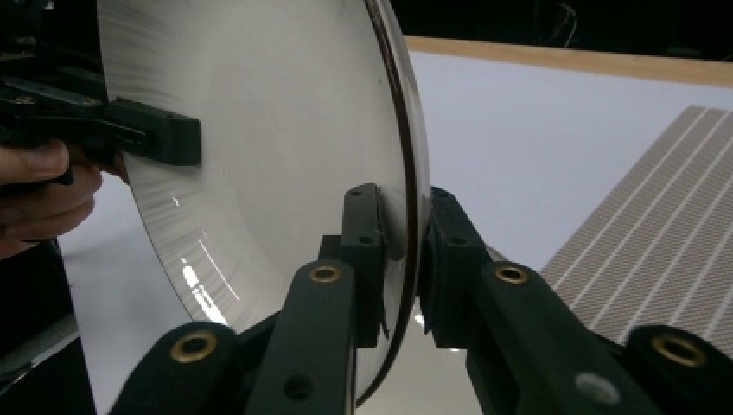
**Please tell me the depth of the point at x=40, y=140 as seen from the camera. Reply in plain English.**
It's 16.5 centimetres away.

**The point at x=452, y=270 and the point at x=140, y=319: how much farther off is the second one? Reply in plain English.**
Approximately 18.5 centimetres.

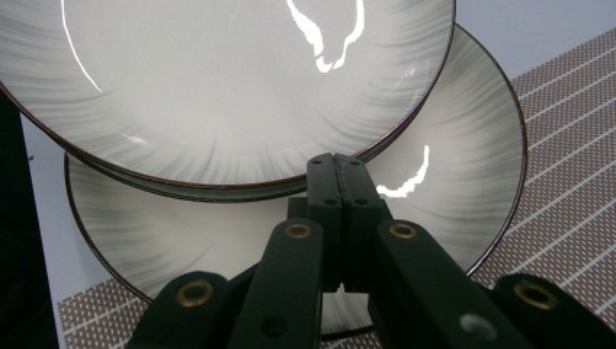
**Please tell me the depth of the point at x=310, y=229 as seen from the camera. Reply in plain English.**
It's 7.2 centimetres away.

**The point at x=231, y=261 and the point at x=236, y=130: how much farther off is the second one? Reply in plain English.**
Approximately 4.1 centimetres.

